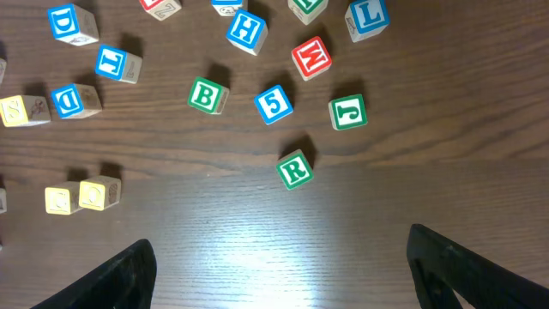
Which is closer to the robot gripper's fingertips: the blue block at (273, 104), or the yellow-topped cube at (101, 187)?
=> the blue block
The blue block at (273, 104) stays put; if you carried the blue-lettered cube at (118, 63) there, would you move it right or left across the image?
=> right
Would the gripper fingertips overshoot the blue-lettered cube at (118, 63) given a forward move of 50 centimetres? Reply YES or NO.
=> YES
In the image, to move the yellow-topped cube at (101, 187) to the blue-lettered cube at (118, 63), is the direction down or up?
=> up
